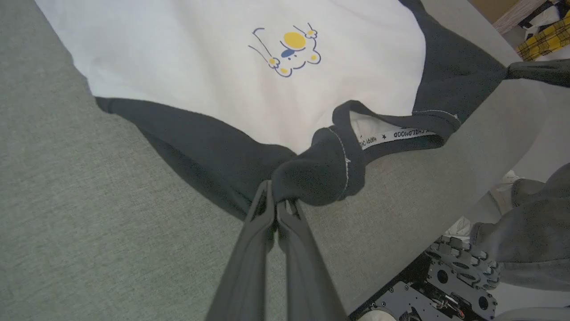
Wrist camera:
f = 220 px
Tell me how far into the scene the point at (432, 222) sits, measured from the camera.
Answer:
23.0 cm
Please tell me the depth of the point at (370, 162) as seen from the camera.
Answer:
22.2 cm
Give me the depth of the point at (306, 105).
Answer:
20.6 cm
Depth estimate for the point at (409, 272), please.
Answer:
42.6 cm
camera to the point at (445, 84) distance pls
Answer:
20.9 cm
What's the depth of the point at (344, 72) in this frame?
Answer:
23.0 cm
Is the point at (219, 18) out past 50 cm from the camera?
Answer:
no
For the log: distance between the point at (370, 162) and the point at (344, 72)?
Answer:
9.7 cm
